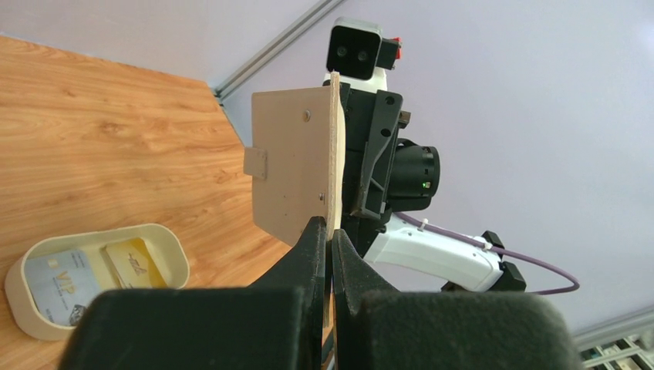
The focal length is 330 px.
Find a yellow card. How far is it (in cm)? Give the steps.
Location: (135, 269)
Edges: (117, 275), (151, 258)
Apparent size = sqrt((151 - 117)^2 + (275 - 258)^2) = 38 px
Real size ≈ 4.9 cm
Distance from the camera = focal length * real size / apparent size = 330 * 4.9 / 38 = 42.6 cm
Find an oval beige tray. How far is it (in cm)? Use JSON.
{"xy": [162, 242], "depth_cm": 48.3}
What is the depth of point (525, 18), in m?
0.73
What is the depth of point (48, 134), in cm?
44.8
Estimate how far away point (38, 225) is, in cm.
38.3
